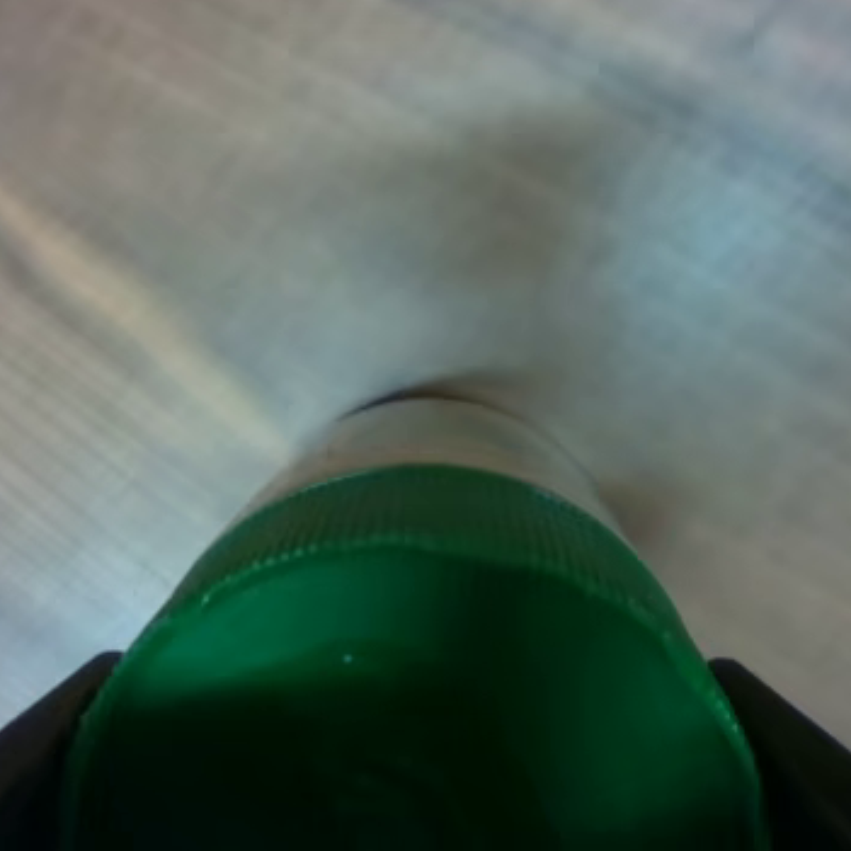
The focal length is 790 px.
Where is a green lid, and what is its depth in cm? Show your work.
Pixel: (413, 680)
Endpoints: (124, 657), (701, 657)
Size in the image = 701 - 124 = 577 px
Actual size ≈ 4.9 cm
Depth = focal length * actual size / size in the image = 790 * 4.9 / 577 = 6.7 cm
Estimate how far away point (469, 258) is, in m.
0.146
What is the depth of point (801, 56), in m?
0.135
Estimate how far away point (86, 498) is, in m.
0.161
